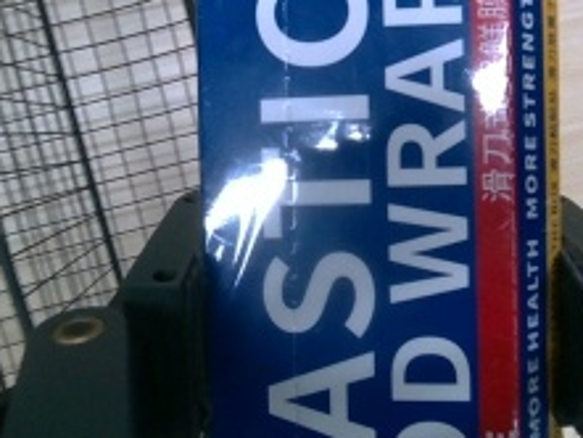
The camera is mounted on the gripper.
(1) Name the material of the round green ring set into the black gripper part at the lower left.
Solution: The ring isn't green; it's brassy metal.
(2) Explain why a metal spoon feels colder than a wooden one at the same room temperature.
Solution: Metal conducts heat away from your hand faster than wood does.
(3) So how far away from us is the blue box located at (373,178) in this picture? Answer in centimetres. Digits only.
Solution: 7.7
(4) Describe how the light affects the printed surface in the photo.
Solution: Bright glare reflects off the glossy surface and washes out small patches of it.
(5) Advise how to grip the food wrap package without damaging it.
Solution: Hold its sides gently, without crushing.
